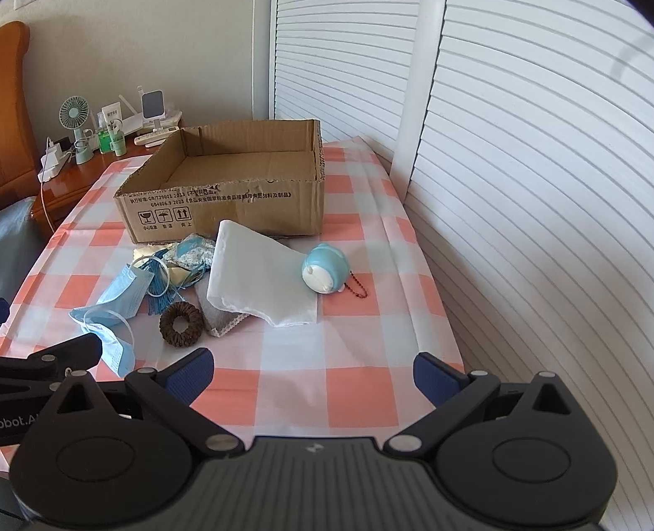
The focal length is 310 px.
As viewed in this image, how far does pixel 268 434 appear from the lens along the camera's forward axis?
203 mm

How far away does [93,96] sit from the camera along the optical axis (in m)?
0.702

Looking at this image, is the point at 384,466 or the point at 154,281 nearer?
the point at 384,466

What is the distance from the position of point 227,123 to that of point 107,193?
9.85 inches

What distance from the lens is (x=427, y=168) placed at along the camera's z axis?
45.0cm

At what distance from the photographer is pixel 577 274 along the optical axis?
268 mm

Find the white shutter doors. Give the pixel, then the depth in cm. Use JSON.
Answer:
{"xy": [533, 183], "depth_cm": 29.4}

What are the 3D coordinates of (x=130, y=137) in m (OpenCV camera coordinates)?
(-0.605, -0.408, 0.767)

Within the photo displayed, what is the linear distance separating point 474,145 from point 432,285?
0.644 feet

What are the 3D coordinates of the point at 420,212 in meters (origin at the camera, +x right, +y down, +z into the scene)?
(0.155, -0.089, 0.496)

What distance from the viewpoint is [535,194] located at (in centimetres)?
29.7

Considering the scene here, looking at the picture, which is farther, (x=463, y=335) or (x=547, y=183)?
(x=463, y=335)

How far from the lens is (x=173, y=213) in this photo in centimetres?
32.6

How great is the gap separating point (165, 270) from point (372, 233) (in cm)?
24.9

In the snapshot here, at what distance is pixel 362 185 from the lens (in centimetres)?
47.6

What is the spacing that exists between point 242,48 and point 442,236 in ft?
3.151

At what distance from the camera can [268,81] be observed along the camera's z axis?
38.92 inches

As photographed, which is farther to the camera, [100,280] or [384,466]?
[100,280]
